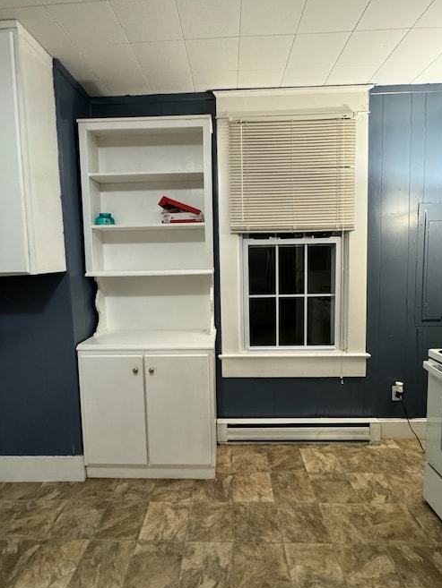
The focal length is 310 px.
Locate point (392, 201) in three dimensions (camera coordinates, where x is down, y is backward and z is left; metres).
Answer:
(-0.66, -2.23, -1.22)

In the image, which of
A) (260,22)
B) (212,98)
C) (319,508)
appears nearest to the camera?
(260,22)

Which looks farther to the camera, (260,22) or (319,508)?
(319,508)

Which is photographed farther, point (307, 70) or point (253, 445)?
point (253, 445)

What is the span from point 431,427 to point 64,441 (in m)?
2.17

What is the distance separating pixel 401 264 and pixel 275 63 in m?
1.59

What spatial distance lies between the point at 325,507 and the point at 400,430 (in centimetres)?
99

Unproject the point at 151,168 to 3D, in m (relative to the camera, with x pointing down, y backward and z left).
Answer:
(-0.91, -2.21, 0.50)

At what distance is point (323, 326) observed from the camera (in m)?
2.43

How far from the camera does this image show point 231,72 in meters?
1.89

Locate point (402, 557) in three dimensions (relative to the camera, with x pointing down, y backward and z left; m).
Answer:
(1.22, -1.55, -0.84)

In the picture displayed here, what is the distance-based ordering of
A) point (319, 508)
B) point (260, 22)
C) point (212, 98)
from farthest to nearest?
point (212, 98) > point (319, 508) > point (260, 22)

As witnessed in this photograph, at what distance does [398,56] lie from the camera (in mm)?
1790

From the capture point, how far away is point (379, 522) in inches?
68.3

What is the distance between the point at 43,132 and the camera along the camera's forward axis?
5.50 feet

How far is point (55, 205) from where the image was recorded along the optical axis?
180 centimetres

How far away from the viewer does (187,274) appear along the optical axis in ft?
6.88

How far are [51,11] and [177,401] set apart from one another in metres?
2.12

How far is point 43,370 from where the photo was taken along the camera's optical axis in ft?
6.52

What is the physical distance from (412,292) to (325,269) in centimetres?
63

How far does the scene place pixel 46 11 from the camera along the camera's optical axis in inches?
53.4

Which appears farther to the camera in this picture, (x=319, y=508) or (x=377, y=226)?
(x=377, y=226)

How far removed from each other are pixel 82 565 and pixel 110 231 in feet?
6.14
